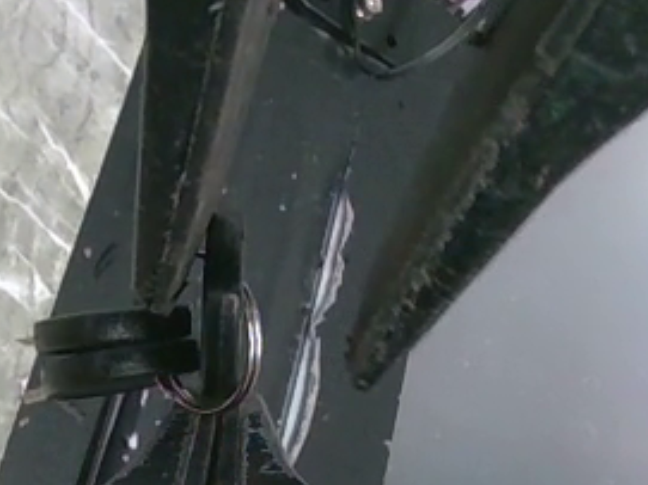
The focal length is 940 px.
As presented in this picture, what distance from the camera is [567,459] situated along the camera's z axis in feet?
1.529

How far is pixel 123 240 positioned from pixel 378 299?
0.250 m

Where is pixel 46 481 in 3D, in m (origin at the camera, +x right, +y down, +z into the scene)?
(-0.095, 0.082, 0.310)

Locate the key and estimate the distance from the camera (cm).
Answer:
(130,354), 12.8 cm

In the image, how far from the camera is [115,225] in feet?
1.128

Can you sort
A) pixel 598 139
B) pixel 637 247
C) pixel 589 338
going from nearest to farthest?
pixel 598 139, pixel 589 338, pixel 637 247

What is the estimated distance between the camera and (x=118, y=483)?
0.326 feet

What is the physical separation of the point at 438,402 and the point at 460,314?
0.044 meters

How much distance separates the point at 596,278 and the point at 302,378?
205mm

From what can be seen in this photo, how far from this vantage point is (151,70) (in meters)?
0.091

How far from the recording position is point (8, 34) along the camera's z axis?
0.330 metres

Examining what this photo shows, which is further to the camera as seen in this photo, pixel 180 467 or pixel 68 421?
pixel 68 421

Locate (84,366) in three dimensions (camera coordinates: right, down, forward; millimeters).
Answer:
(-33, 17, 128)

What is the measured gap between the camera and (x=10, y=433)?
0.305 m

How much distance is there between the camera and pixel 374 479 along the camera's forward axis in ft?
1.272

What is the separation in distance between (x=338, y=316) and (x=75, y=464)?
0.128 metres

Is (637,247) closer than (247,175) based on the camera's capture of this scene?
No

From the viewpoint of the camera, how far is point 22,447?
307 mm
